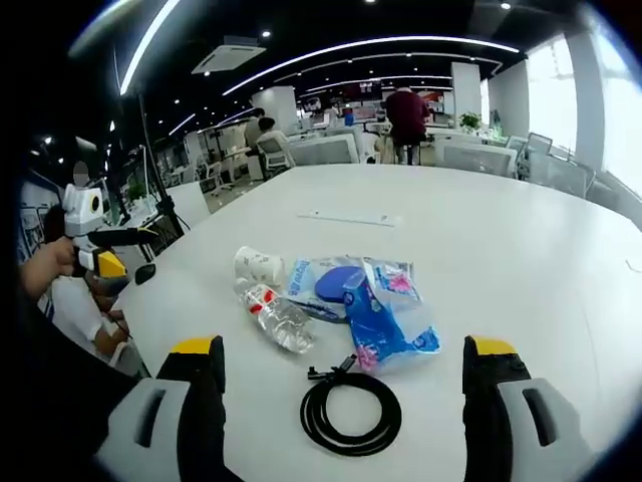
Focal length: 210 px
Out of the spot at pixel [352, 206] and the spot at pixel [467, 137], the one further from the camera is the spot at pixel [467, 137].
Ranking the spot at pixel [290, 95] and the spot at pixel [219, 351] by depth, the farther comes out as the spot at pixel [290, 95].
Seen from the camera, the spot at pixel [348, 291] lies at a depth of 30.9 centimetres.
